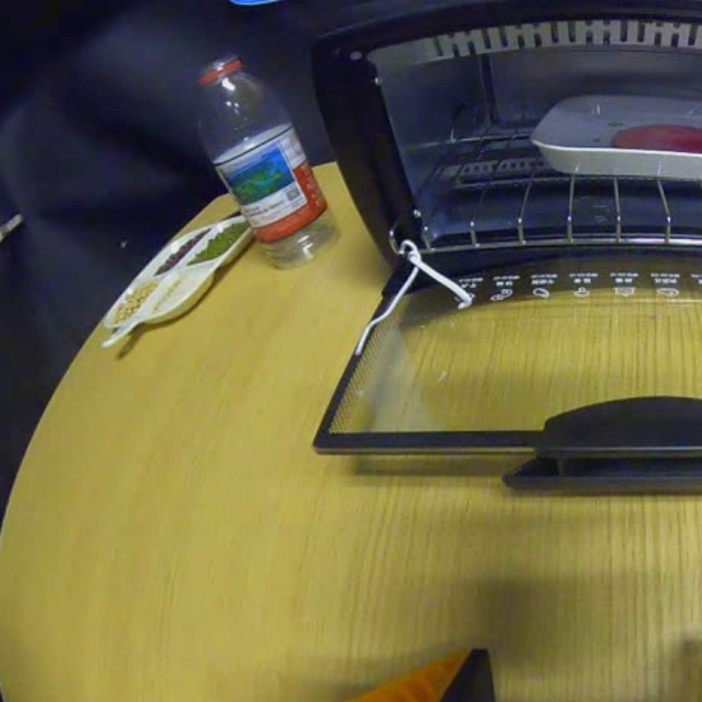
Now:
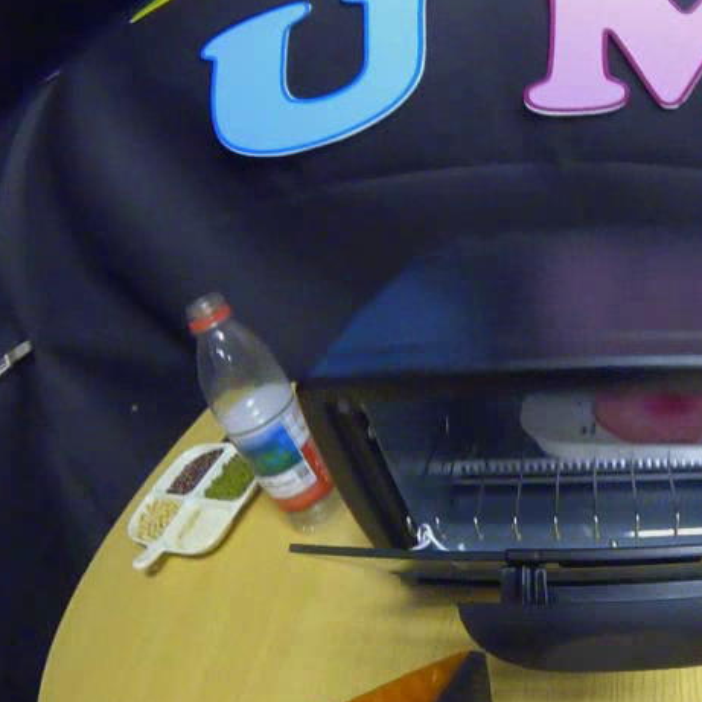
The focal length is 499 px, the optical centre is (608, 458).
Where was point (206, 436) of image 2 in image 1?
[197, 224]
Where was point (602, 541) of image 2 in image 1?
[620, 221]
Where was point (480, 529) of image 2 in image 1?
[479, 215]
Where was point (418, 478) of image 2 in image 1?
[414, 164]
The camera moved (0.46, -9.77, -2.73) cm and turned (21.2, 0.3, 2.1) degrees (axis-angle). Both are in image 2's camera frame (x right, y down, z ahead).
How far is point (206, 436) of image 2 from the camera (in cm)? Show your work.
Match in image 1: (197, 224)
Lens distortion: too large to triangulate
Estimated depth ≈ 42.8 cm
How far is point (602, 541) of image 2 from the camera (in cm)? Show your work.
Match in image 1: (620, 221)
Lens distortion: too large to triangulate
Estimated depth ≈ 27.6 cm
